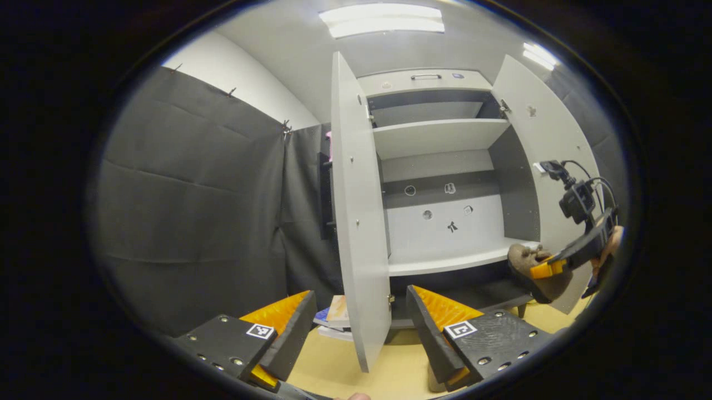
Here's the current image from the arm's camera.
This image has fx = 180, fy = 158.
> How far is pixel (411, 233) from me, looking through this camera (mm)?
approximately 684 mm
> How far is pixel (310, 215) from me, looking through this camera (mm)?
approximately 1144 mm
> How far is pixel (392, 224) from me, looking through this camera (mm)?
approximately 711 mm
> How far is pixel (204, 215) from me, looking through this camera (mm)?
approximately 638 mm
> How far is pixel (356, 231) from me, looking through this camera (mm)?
approximately 232 mm
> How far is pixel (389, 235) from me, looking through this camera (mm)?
approximately 695 mm
